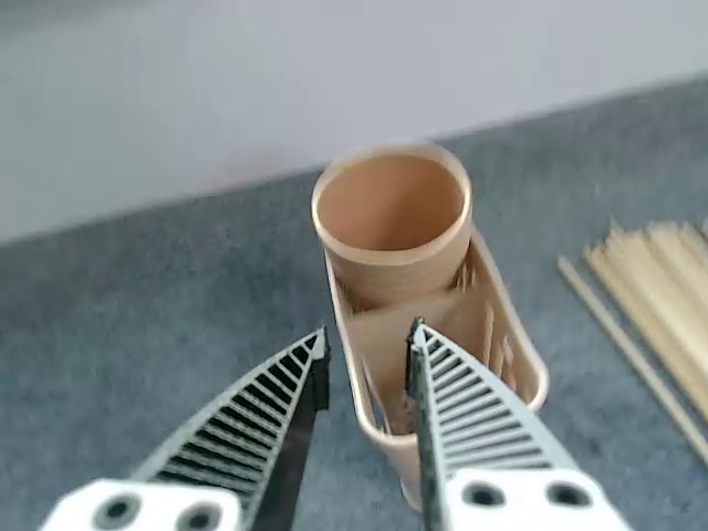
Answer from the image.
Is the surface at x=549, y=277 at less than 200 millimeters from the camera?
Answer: nope
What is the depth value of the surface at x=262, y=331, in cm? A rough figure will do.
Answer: 42 centimeters
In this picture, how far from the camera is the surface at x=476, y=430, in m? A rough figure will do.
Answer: 0.09 meters
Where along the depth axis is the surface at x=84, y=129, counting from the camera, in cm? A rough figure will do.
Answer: 48 centimeters
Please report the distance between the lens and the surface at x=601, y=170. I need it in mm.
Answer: 450 millimeters
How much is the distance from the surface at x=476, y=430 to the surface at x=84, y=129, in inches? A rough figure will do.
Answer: 20 inches
